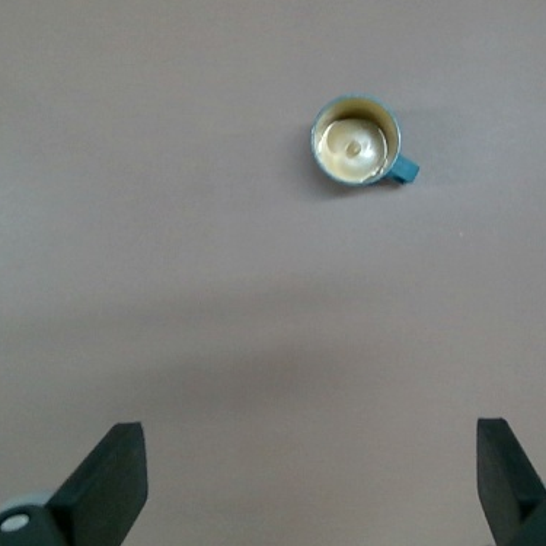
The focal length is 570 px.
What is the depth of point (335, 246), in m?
0.610
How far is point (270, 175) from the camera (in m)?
0.609
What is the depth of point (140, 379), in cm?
61.4
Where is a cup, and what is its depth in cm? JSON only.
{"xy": [355, 131], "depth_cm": 59.9}
